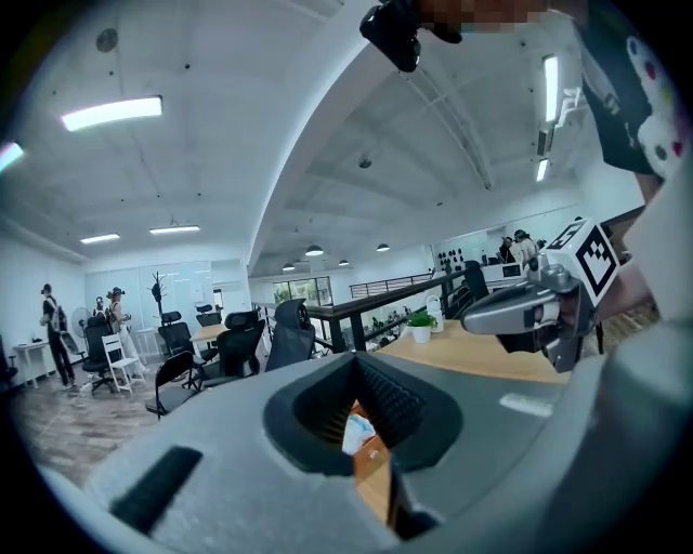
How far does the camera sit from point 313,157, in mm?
1155 millimeters
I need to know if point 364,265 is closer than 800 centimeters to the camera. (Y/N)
Y
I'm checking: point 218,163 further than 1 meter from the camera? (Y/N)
Y
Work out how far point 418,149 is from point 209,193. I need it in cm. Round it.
485 centimeters
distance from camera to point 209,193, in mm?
2902 millimeters
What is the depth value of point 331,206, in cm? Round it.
485 centimeters
